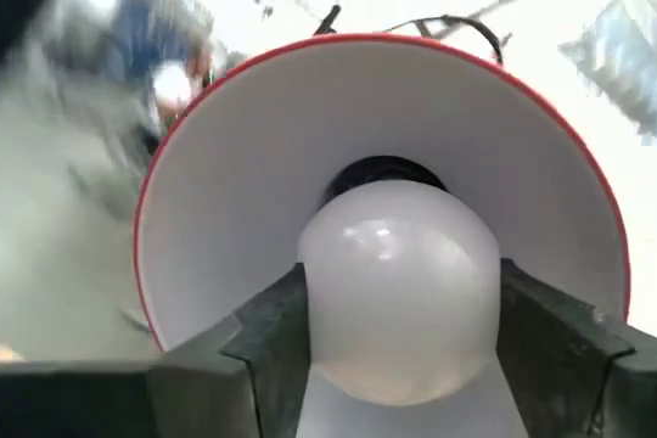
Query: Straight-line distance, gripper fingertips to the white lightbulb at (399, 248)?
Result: Approximately 23 millimetres
